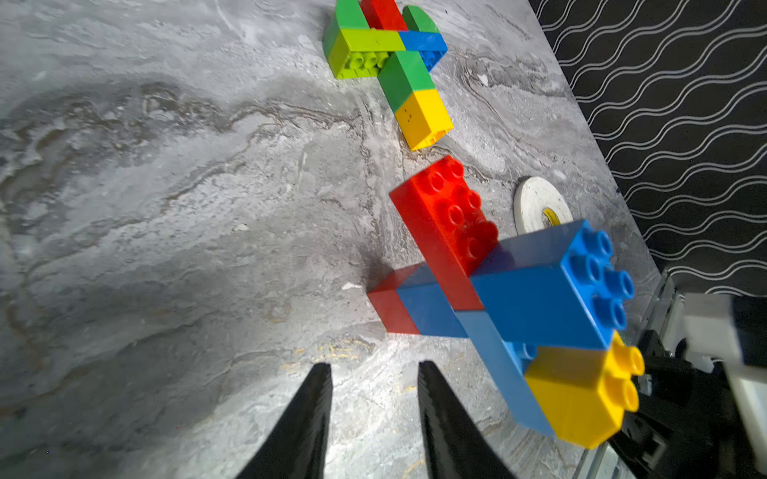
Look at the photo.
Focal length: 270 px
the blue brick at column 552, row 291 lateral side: right
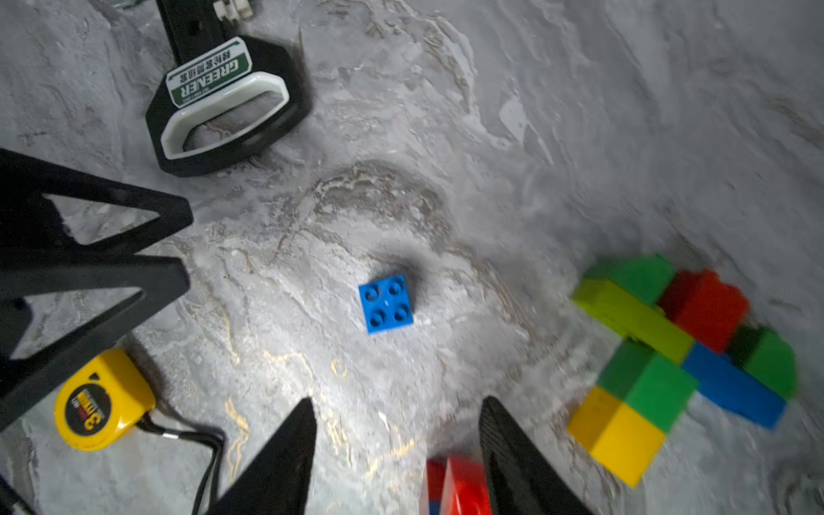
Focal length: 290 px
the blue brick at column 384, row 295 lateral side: left
